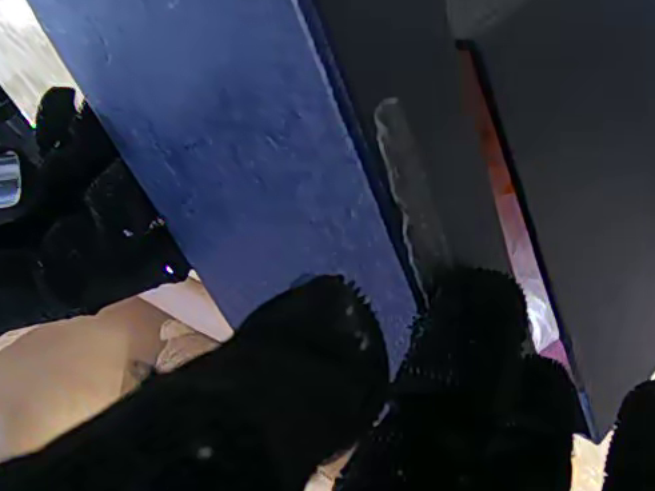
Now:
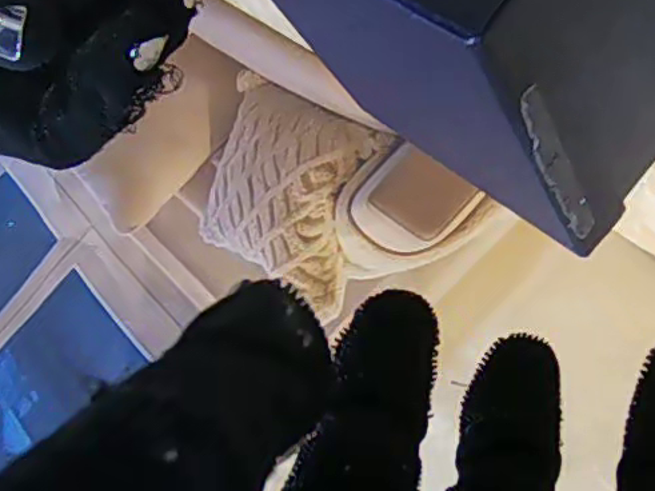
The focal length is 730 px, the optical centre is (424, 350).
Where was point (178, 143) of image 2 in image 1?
[82, 386]
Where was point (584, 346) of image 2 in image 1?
out of view
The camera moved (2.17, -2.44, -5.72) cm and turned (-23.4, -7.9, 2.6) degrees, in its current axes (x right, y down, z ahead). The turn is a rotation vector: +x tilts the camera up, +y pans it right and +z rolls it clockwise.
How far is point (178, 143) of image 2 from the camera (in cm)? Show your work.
Match in image 1: (82, 386)
Lens distortion: small
Corrected for the turn = (82, 386) rotated by (23.4, 7.9, -2.6) degrees = (178, 96)
Disparity in y = 96 − 143 = -47 px
Pixels from centre = 96 − 350 = -254 px
Depth = (focal length × move down − pixels from centre × move ahead) / disparity = (730 × (-2.44) − (-254) × (-5.72)) / (-47) = (-1781.2 − 1452.88) / (-47) = -3234.08 / (-47) = 68.8 cm
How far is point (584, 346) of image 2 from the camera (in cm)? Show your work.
Match in image 1: out of view, so can't triangulate
Estimated depth ≈ 51.6 cm
